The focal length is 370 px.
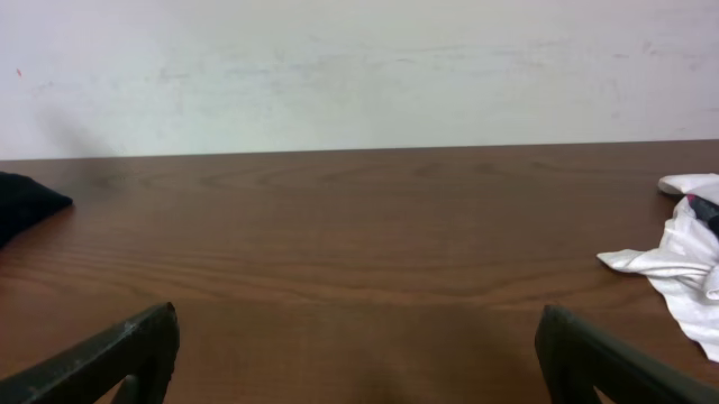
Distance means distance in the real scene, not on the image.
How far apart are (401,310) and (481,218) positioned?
6.54 inches

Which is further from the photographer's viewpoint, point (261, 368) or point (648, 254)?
point (648, 254)

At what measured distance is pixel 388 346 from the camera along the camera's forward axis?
284 mm

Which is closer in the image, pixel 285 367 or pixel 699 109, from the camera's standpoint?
pixel 285 367

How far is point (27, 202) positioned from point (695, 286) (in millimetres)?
750

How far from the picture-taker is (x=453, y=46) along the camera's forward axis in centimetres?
51.8

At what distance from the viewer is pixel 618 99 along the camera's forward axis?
1.735ft

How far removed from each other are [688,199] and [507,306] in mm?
255

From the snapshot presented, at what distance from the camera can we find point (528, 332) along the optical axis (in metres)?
0.283

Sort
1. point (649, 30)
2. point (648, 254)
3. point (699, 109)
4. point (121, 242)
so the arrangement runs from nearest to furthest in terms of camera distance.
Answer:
point (648, 254) → point (121, 242) → point (649, 30) → point (699, 109)

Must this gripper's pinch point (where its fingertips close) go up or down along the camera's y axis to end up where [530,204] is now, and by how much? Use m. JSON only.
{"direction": "up", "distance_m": 0.030}

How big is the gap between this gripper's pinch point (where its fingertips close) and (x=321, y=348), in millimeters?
212

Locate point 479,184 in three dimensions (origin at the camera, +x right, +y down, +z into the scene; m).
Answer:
(0.164, -0.021, 0.485)

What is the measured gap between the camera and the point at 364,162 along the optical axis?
57.5cm

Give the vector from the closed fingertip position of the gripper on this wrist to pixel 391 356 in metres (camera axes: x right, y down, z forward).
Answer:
(0.027, 0.084, 0.182)

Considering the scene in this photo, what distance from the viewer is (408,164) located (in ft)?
1.817

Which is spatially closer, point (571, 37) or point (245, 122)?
point (571, 37)

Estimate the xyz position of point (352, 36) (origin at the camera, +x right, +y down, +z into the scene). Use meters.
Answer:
(-0.006, -0.237, 0.525)

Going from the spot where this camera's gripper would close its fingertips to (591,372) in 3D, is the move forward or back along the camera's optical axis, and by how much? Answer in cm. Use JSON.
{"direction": "back", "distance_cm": 2.0}

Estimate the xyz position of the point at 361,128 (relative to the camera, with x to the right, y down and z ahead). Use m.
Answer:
(0.008, -0.118, 0.599)

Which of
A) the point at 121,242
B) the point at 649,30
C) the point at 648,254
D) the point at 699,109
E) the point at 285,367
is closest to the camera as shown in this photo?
the point at 285,367

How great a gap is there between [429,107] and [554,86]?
181mm

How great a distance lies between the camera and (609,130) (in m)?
0.553

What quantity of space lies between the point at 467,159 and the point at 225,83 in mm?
402

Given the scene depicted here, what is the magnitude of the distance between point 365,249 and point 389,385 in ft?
0.506

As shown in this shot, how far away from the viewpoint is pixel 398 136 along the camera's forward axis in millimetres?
599

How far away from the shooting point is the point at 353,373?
26.7cm
